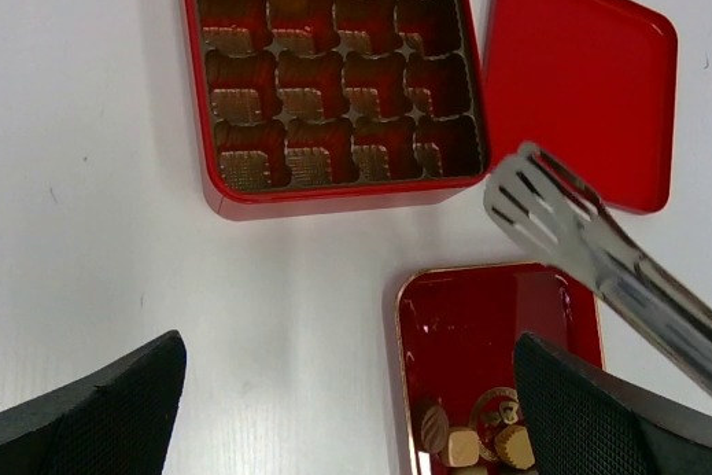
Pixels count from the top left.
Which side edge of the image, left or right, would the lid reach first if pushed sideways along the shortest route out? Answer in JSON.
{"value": "right"}
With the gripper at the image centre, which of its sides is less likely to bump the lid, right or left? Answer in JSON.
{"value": "left"}
